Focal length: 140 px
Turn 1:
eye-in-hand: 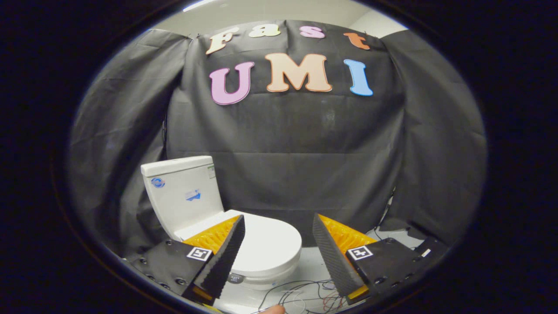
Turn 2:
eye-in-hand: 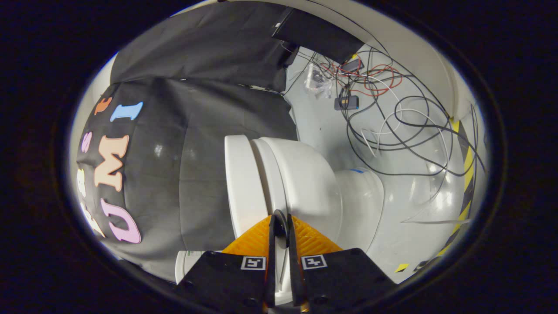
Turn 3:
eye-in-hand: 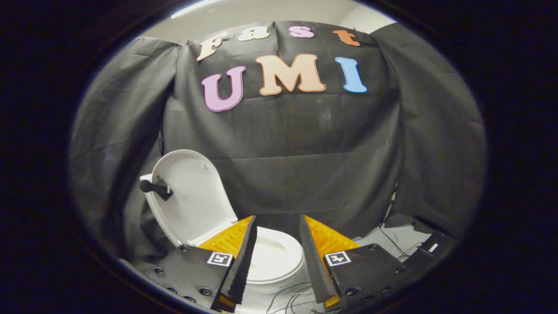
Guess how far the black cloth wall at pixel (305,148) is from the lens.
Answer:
28.4 in.
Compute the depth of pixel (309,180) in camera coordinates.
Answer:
29.6 in.
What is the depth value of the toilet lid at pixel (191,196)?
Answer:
19.1 in.
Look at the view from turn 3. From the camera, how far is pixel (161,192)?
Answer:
12.9 in.
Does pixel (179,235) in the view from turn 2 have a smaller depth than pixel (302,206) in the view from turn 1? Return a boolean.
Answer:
True
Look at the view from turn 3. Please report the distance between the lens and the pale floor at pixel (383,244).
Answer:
23.5 in.
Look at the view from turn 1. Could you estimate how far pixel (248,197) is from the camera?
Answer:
31.3 in.
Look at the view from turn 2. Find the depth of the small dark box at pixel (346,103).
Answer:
18.7 in.
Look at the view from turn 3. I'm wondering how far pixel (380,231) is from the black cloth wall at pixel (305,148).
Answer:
35.9 in.
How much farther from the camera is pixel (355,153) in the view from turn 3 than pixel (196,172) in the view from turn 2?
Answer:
4.0 in.
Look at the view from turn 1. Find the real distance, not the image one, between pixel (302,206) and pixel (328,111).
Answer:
24.3 in.
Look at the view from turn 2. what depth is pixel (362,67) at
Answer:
13.7 in.
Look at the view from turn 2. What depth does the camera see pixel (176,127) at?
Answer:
23.8 in.
